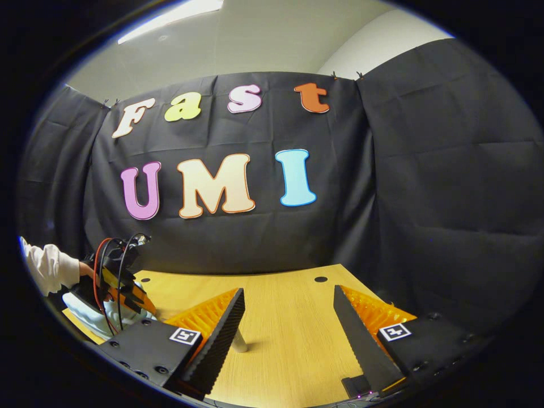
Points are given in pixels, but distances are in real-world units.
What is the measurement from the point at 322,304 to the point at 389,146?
3.017 feet

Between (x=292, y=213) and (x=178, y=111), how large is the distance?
38.19 inches

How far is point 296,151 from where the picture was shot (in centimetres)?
89.2

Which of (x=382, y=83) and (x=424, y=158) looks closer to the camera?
(x=424, y=158)

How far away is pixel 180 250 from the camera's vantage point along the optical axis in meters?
0.83

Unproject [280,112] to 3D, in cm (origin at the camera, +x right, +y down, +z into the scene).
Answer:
(3.9, -60.2, 94.3)

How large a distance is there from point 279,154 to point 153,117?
866 millimetres

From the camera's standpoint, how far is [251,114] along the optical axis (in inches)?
36.98

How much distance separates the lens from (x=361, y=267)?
86.3 centimetres

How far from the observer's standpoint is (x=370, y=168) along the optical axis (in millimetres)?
898

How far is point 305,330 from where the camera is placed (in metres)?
0.40

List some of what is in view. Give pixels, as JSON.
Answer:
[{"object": "suitcase", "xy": [79, 309]}]

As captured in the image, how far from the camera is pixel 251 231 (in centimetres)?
84.1

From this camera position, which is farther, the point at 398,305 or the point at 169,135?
the point at 169,135

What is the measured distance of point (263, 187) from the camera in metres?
0.86

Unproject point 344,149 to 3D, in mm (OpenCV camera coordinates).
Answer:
(389, -338, 902)

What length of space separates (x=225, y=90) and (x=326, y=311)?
1391 millimetres

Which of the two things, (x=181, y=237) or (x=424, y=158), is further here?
(x=181, y=237)
